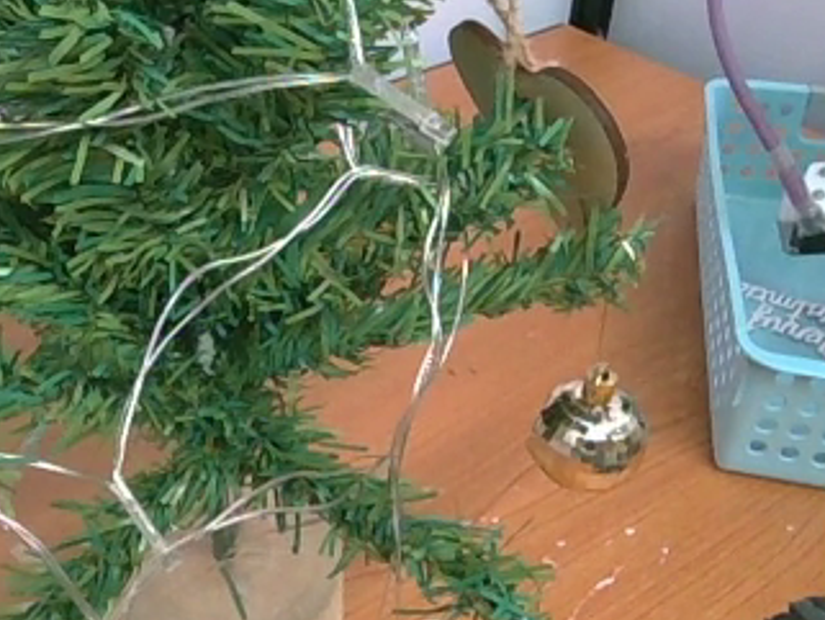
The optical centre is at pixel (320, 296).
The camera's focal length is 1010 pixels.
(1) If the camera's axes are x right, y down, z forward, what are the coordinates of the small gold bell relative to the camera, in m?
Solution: [0.087, 0.045, 0.325]
